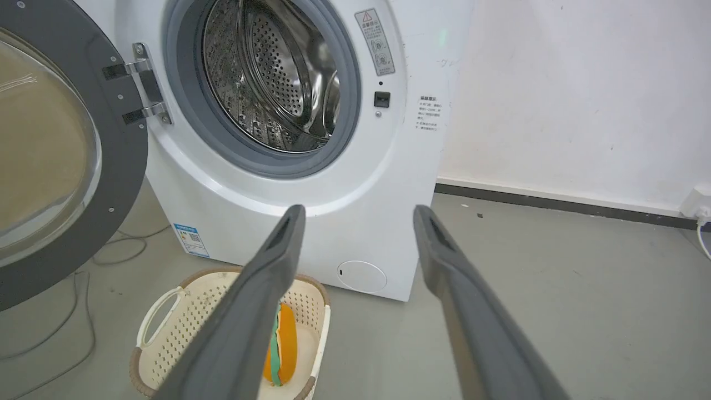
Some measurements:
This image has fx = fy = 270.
> What's the range from the camera to the point at (x=464, y=85)?
80cm
> Now determine: the point at (x=611, y=71) or the point at (x=265, y=165), which is farther from the camera?
the point at (x=611, y=71)
> Work out how far the point at (x=597, y=317) is from the point at (x=611, y=71).
63cm
> Which of the point at (x=444, y=48) and the point at (x=479, y=155) is at the greater distance from the camera?
the point at (x=479, y=155)
> Report the depth value at the point at (x=536, y=118).
80cm
> how far between the point at (x=265, y=165) and the point at (x=479, y=155)
71cm
> what depth is the point at (x=597, y=317) at
63cm
> How much is the distance from the point at (x=444, y=48) to the point at (x=464, y=85)?
54cm
